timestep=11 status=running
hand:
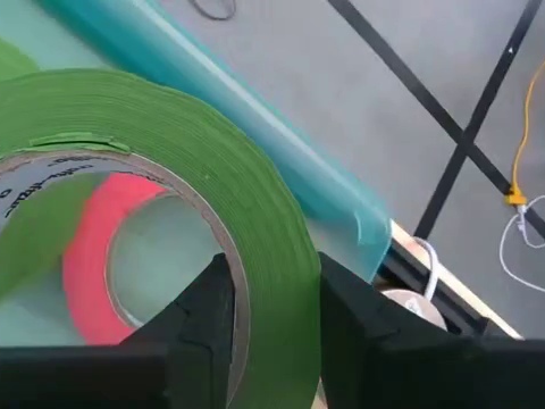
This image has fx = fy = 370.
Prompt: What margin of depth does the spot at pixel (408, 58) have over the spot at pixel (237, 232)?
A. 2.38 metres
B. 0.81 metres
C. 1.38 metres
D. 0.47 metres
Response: C

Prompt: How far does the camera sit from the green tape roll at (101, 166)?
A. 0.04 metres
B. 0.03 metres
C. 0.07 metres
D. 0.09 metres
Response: D

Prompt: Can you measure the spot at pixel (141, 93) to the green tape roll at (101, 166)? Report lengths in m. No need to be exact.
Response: 0.02 metres

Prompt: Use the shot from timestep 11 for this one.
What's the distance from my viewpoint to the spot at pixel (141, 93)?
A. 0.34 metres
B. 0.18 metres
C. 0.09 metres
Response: C

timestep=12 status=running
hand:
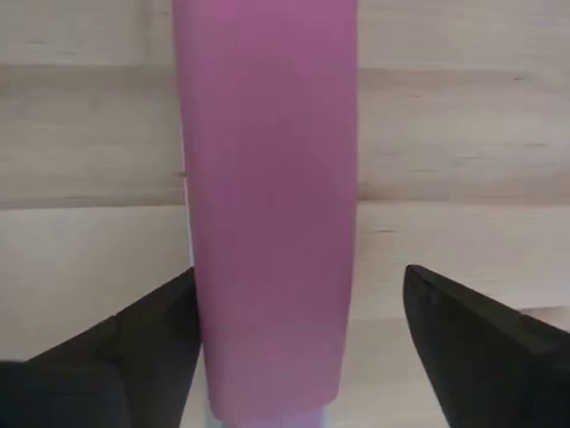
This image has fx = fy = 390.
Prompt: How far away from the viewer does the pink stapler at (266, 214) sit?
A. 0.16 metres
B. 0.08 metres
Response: B

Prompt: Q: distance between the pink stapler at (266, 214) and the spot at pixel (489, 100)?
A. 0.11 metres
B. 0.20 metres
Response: A

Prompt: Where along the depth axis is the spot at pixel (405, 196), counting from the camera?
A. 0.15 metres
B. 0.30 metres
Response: A

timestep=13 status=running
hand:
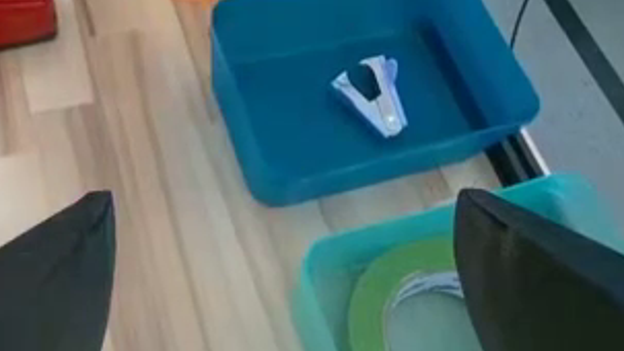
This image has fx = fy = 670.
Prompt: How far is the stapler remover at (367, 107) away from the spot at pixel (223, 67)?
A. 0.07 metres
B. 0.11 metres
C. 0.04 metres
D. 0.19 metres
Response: B

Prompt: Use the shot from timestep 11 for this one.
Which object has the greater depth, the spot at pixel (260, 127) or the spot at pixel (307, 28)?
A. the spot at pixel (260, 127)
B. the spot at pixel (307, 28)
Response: B

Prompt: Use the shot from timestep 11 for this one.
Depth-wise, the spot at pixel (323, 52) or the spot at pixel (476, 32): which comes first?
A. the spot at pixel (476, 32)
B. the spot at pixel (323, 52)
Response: B

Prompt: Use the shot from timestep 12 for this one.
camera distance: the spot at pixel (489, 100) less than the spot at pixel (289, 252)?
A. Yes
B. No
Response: B

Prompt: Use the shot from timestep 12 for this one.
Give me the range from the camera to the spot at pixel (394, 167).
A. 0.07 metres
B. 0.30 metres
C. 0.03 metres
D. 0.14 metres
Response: D

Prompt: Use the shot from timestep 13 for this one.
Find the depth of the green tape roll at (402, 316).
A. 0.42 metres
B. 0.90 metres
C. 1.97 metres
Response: A

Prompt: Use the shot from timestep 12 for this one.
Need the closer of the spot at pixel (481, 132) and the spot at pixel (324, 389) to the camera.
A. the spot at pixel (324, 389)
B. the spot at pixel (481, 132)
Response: A

